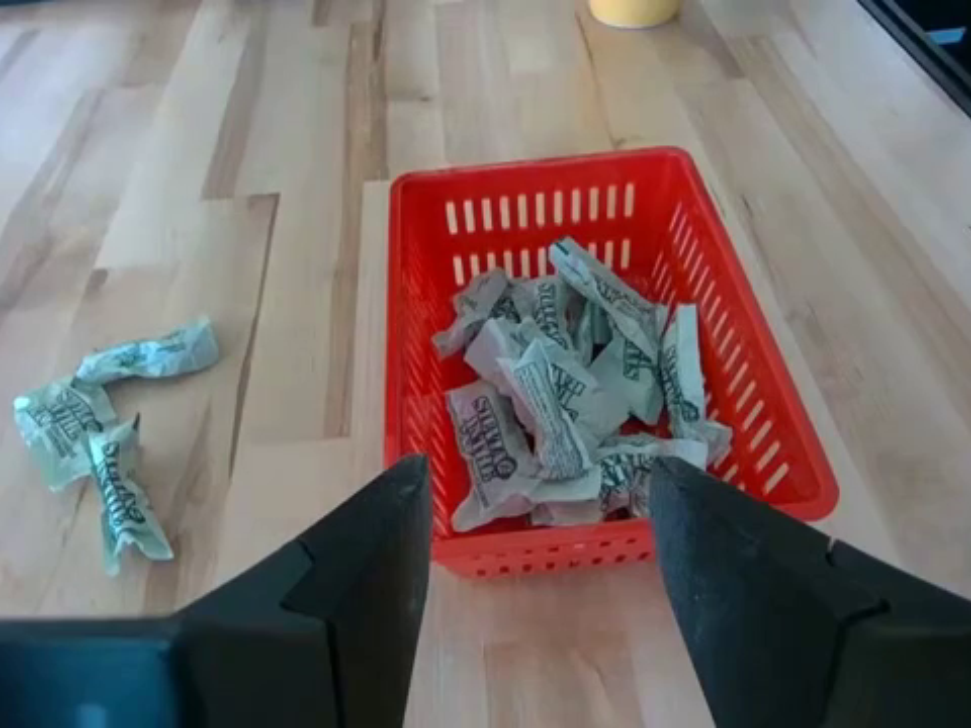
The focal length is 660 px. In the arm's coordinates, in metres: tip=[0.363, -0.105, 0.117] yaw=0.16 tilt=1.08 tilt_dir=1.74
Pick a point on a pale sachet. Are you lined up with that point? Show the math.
Pale sachet: pixel (174, 354)
Where the gripper would land, going straight down: (529, 687)
Gap right in the picture ≈ -0.138 m
Gap up in the picture ≈ 0.124 m
Picture right, in the arm's axes = (cos(yaw), sin(yaw)) = (cos(0.16), sin(0.16)) = (0.987, 0.159)
Picture up, in the arm's axes = (-sin(yaw), cos(yaw)) = (-0.159, 0.987)
Move = gap right * picture right + gap up * picture up = -0.138 * (0.987, 0.159) + 0.124 * (-0.159, 0.987) = (-0.156, 0.100) m
Target = tip + move = (0.363, -0.105) + (-0.156, 0.100) = (0.207, -0.005) m
Length of the move = sqrt((-0.156)^2 + 0.100^2) = 0.185 m
Lined up (within 0.02 m)? 0.185 >= 0.02, so no
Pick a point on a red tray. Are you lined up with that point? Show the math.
Red tray: pixel (480, 215)
Where the gripper would land, going straight down: (529, 687)
Gap right in the picture ≈ -0.013 m
Gap up in the picture ≈ 0.161 m
Picture right, in the arm's axes = (cos(yaw), sin(yaw)) = (cos(0.16), sin(0.16)) = (0.987, 0.159)
Picture up, in the arm's axes = (-sin(yaw), cos(yaw)) = (-0.159, 0.987)
Move = gap right * picture right + gap up * picture up = -0.013 * (0.987, 0.159) + 0.161 * (-0.159, 0.987) = (-0.038, 0.157) m
Target = tip + move = (0.363, -0.105) + (-0.038, 0.157) = (0.325, 0.052) m
Length of the move = sqrt((-0.038)^2 + 0.157^2) = 0.162 m
Lined up (within 0.02 m)? 0.162 >= 0.02, so no
